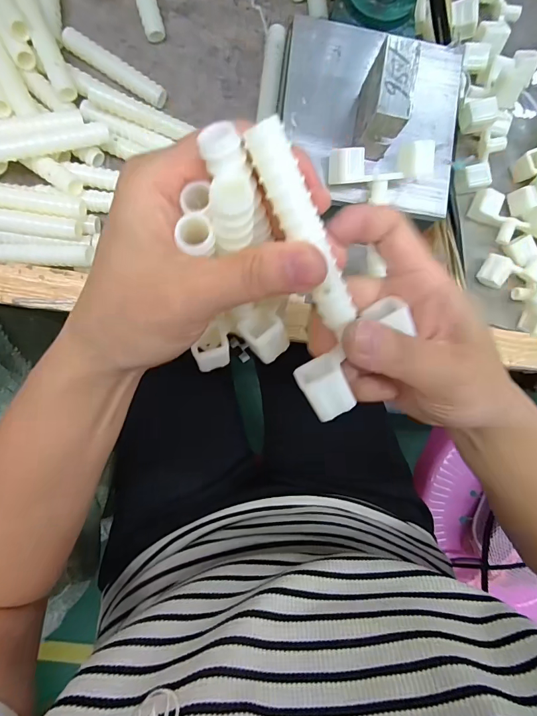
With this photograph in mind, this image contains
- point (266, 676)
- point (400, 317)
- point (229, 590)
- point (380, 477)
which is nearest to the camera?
point (400, 317)

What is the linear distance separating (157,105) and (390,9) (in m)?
0.18

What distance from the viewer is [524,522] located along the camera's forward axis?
0.887 ft

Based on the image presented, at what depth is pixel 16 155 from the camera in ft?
0.83

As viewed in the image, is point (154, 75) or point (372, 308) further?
point (154, 75)

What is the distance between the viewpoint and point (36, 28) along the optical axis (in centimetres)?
25.7

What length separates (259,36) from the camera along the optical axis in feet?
0.98

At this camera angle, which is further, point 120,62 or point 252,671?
point 120,62

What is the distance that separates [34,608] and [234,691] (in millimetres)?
147

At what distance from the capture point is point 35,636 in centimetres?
24.7

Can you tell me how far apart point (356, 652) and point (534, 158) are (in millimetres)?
384

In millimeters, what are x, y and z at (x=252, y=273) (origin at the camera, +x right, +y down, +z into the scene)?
(-6, -31, 139)

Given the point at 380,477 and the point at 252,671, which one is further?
the point at 380,477

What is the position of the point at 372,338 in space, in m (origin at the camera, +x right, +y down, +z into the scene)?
(0.042, -0.008, 0.153)

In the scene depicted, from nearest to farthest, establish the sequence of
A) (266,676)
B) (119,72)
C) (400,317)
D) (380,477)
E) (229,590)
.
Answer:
1. (400,317)
2. (266,676)
3. (229,590)
4. (119,72)
5. (380,477)

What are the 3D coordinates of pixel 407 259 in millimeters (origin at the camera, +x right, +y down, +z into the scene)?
(63, -45, 172)

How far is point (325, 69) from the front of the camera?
0.26m

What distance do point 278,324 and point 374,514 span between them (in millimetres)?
274

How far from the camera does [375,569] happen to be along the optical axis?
259 millimetres

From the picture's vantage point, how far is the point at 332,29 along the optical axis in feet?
0.85

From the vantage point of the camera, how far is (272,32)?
0.29m

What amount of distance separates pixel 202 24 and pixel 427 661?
46.0 cm

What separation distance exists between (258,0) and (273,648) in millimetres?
456
